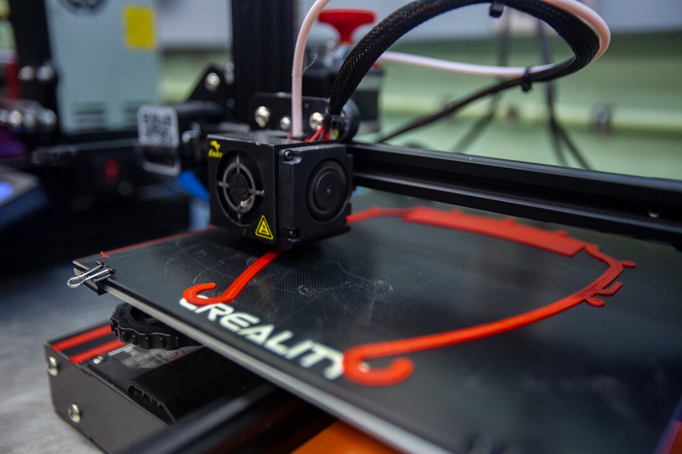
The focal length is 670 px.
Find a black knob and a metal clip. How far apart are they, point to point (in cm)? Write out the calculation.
Black knob: at (145, 330), depth ~ 27.7 cm
Metal clip: at (91, 275), depth ~ 29.2 cm
Gap in the image plane ~ 3.5 cm
Depth gap = 29.2 - 27.7 = 1.5 cm
Total distance = sqrt(gap in the image plane**2 + depth gap**2) = sqrt(3.5**2 + 1.5**2) = 3.8 cm
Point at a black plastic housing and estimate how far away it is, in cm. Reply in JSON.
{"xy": [279, 186], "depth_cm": 30.2}
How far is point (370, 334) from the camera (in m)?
0.251
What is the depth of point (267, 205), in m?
0.306
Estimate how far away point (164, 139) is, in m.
0.398
